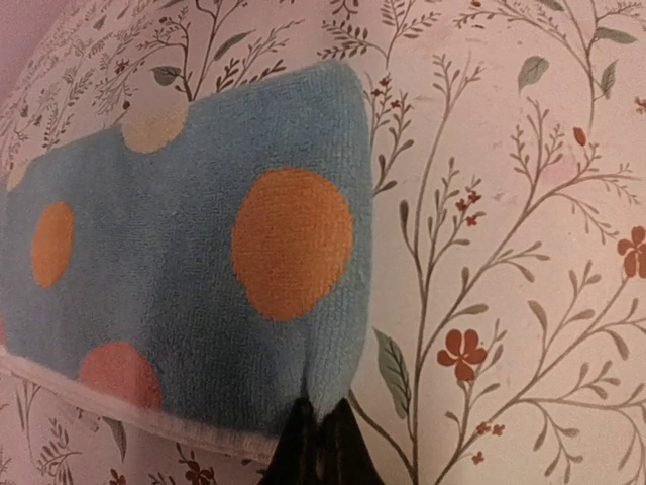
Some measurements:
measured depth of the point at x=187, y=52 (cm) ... 18
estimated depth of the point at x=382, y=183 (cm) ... 12
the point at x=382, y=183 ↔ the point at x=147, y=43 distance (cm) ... 20
